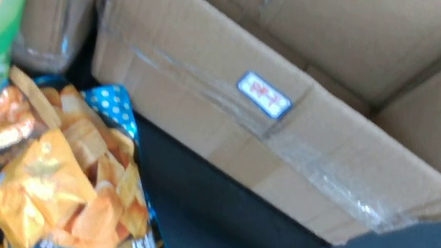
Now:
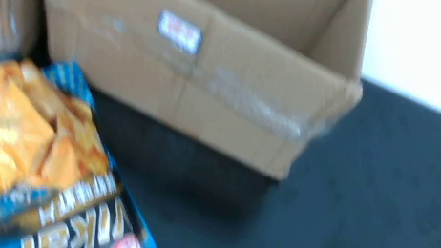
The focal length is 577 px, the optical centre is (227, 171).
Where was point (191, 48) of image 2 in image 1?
[273, 112]
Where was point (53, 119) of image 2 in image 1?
[93, 166]
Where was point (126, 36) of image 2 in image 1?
[194, 81]
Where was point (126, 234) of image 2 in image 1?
out of view
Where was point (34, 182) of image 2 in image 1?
[62, 239]
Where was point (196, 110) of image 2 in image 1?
[256, 164]
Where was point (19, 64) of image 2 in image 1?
[59, 91]
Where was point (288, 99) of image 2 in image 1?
[379, 190]
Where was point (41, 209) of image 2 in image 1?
out of view
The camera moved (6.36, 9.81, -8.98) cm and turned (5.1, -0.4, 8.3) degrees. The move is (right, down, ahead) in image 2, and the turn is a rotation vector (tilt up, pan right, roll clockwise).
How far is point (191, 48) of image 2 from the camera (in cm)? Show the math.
Same point in image 1: (273, 112)
Lens distortion: small
With the camera's turn undone = (273, 112) rotated by (-5.1, 0.4, -8.3) degrees = (272, 157)
Shift in y = 157 - 48 = 109 px
Pixels from centre = 157 - 171 = -14 px
Depth = (focal length * move down - pixels from centre * move ahead) / shift = (577 * 9.81 - (-14) * (-8.98)) / 109 = (5660.37 - 125.72) / 109 = 5534.65 / 109 = 50.8 cm
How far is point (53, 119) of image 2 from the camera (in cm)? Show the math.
Same point in image 1: (93, 166)
Lens distortion: small
With the camera's turn undone = (93, 166) rotated by (-5.1, 0.4, -8.3) degrees = (101, 236)
Shift in y = 236 - 119 = 117 px
Pixels from centre = 236 - 171 = 65 px
Depth = (focal length * move down - pixels from centre * move ahead) / shift = (577 * 9.81 - 65 * (-8.98)) / 117 = (5660.37 - (-583.7)) / 117 = 6244.07 / 117 = 53.4 cm
